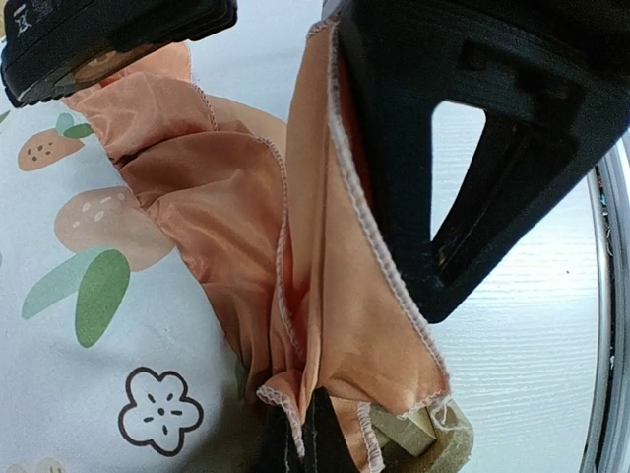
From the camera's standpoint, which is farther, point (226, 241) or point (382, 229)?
point (226, 241)

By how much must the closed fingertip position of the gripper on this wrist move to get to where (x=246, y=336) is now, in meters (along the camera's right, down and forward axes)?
(-0.017, -0.021, 0.004)

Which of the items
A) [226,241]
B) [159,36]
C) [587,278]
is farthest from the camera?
[587,278]

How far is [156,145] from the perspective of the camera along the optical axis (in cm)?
14.3

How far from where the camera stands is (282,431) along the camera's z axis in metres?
0.070

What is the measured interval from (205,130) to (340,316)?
120 millimetres

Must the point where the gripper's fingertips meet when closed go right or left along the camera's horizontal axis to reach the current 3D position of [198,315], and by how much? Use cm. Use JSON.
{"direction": "left", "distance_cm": 3.1}

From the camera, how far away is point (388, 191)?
0.062 metres

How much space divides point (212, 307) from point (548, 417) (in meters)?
0.215

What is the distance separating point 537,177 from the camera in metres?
0.064

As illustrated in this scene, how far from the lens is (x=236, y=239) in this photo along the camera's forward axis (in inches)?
4.61

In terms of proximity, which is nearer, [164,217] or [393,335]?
[393,335]

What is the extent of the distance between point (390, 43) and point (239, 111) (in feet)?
0.476

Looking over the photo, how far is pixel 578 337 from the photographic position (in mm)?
159

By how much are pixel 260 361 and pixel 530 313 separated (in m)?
0.172

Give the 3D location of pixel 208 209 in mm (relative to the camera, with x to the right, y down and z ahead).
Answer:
(-36, -8, 121)

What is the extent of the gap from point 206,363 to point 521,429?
0.200 meters

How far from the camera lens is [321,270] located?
7.2 cm

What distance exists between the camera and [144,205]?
12.0cm

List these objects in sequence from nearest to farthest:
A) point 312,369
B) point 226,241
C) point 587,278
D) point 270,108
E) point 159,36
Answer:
point 159,36 → point 312,369 → point 226,241 → point 587,278 → point 270,108

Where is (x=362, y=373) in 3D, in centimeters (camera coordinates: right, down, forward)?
(1.4, 3.5, 7.6)

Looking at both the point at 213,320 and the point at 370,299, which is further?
the point at 213,320

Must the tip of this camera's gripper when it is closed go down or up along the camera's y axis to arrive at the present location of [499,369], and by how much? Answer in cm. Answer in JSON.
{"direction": "down", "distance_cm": 3.2}

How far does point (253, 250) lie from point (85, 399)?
7.3 centimetres

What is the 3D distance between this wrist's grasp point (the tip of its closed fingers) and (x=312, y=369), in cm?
2.4

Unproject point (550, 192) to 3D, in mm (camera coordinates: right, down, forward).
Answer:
(56, -9, 63)

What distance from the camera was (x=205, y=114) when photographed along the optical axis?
0.154m
